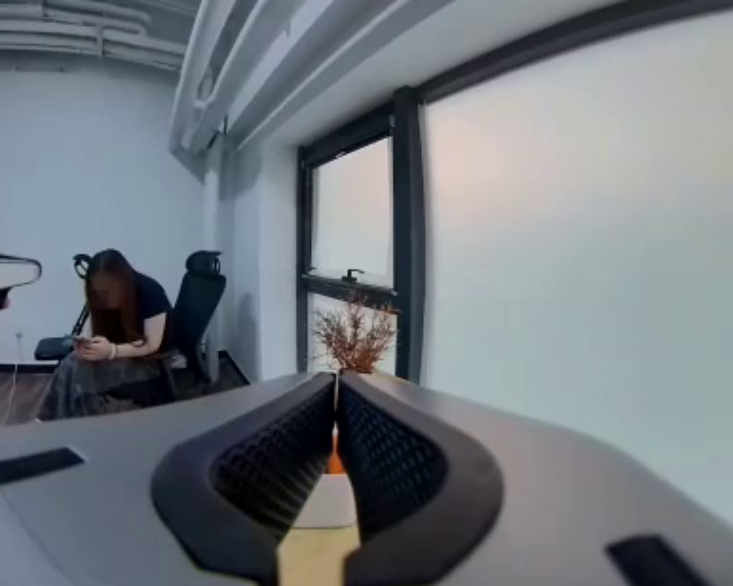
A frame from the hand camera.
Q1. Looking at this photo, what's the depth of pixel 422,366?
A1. About 120.8 cm

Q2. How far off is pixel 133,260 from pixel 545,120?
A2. About 285.8 cm

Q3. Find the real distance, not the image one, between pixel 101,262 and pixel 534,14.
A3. About 181.4 cm

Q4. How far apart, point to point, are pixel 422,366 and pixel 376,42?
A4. About 124.8 cm

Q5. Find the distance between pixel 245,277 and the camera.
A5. About 194.9 cm

